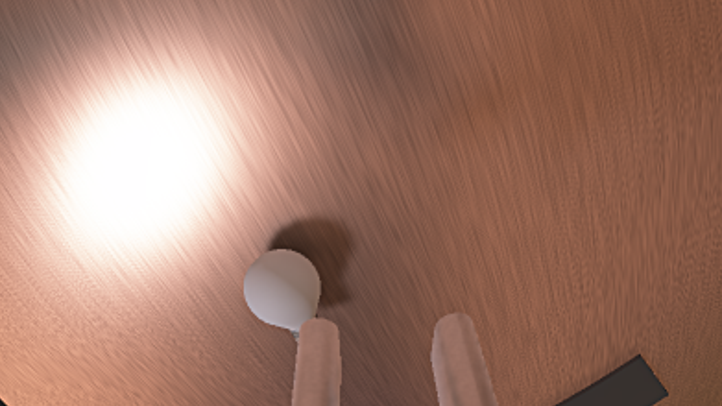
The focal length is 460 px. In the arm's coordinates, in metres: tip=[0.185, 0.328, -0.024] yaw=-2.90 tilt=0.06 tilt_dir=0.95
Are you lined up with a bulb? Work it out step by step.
Bulb: pixel (283, 288)
Going straight down, the gripper lands at: (381, 205)
Gap right in the image ~ -0.032 m
Gap up in the image ~ -0.016 m
Image right, in the arm's axes = (cos(yaw), sin(yaw)) = (cos(-2.90), sin(-2.90)) = (-0.971, -0.239)
Image up, in the arm's axes = (-sin(yaw), cos(yaw)) = (0.239, -0.971)
Move = gap right * image right + gap up * image up = -0.032 * (-0.971, -0.239) + (-0.016) * (0.239, -0.971) = (0.027, 0.023) m
Goal = tip + move = (0.185, 0.328) + (0.027, 0.023) = (0.212, 0.351) m
Length of the move = sqrt(0.027**2 + 0.023**2) = 0.035 m
Lined up (within 0.02 m)? 0.035 >= 0.02, so no
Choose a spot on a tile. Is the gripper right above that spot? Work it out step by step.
Tile: pixel (608, 401)
Going straight down, the gripper lands at: (381, 205)
Gap right in the image ~ 0.131 m
Gap up in the image ~ -0.129 m
Image right, in the arm's axes = (cos(yaw), sin(yaw)) = (cos(-2.90), sin(-2.90)) = (-0.971, -0.239)
Image up, in the arm's axes = (-sin(yaw), cos(yaw)) = (0.239, -0.971)
Move = gap right * image right + gap up * image up = 0.131 * (-0.971, -0.239) + (-0.129) * (0.239, -0.971) = (-0.158, 0.094) m
Goal = tip + move = (0.185, 0.328) + (-0.158, 0.094) = (0.027, 0.422) m
Length of the move = sqrt((-0.158)**2 + 0.094**2) = 0.184 m
Lined up (within 0.02 m)? 0.184 >= 0.02, so no
